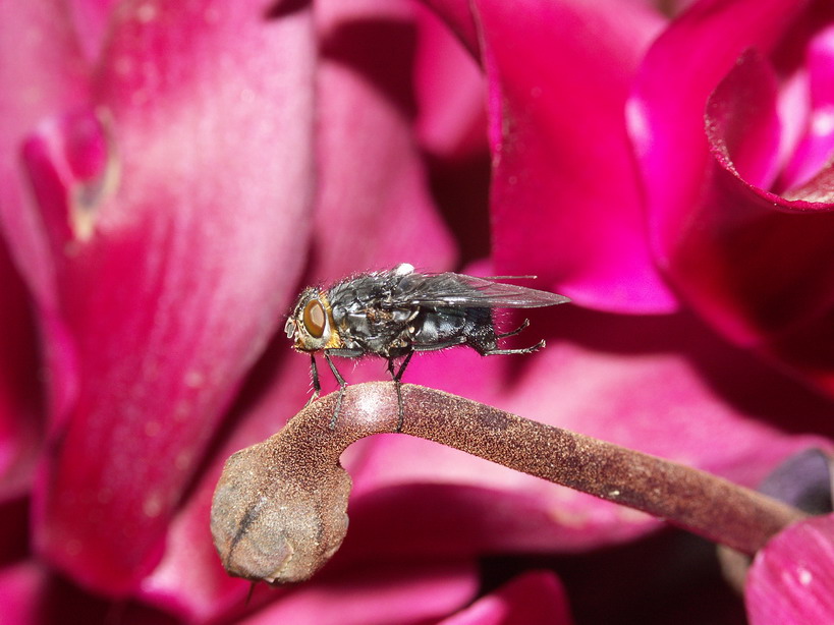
The longest measurement of the fly seen at (404, 320) is around 12 mm.
The estimated depth of the fly seen at (404, 320) from the camera is 69 mm.
The curved brown stem seen at (314, 484) is approximately 2 mm in width.
The curved brown stem seen at (314, 484) has a depth from the camera of 68 mm.
